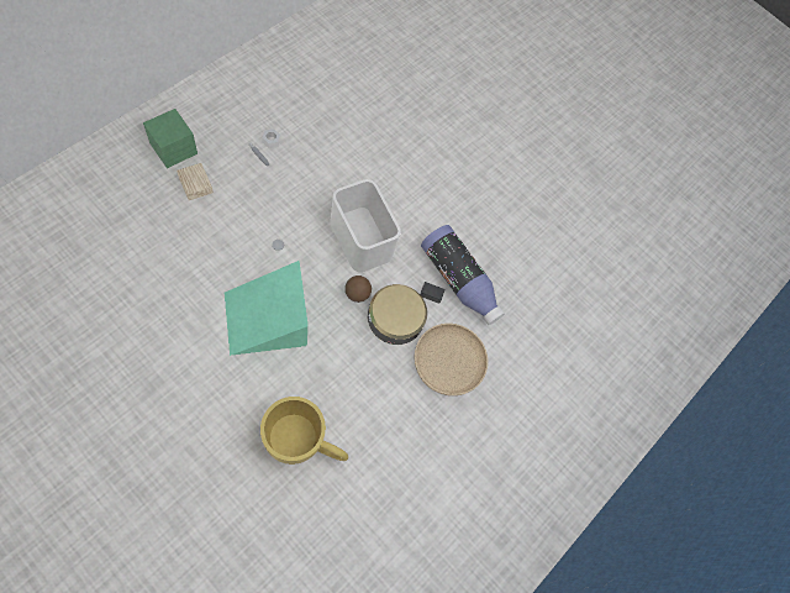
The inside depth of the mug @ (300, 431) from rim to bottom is 6 centimetres.
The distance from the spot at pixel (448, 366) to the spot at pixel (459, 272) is 14 centimetres.
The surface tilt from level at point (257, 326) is 38 degrees.
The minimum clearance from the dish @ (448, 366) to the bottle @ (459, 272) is 2 centimetres.
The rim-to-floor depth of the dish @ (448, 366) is 2 centimetres.
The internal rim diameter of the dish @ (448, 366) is 10 centimetres.
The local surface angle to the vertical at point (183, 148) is 0 degrees.
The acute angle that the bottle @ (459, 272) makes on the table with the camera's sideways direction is 56 degrees.
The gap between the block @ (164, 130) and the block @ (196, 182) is 2 centimetres.
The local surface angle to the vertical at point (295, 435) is 90 degrees.
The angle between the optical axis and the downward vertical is 24 degrees.
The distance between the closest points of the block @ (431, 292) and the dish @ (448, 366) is 4 centimetres.
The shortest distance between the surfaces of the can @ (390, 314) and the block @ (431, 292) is 1 centimetre.
